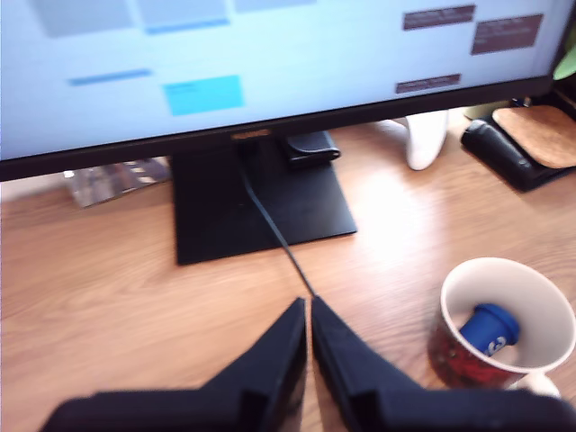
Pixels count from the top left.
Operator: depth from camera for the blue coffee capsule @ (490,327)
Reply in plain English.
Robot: I'd say 30.0 cm.
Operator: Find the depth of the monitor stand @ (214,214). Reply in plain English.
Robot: The monitor stand @ (214,214) sits about 43.1 cm away.
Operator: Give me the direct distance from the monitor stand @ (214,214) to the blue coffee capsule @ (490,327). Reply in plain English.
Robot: About 27.5 cm.
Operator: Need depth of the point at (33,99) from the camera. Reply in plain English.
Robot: It's roughly 28.2 cm from the lens.
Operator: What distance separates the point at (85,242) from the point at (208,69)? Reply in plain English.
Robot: Approximately 23.9 cm.
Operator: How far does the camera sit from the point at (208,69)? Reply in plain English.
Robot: Its depth is about 29.3 cm.
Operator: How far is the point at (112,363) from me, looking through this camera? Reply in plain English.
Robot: Depth: 33.6 cm.
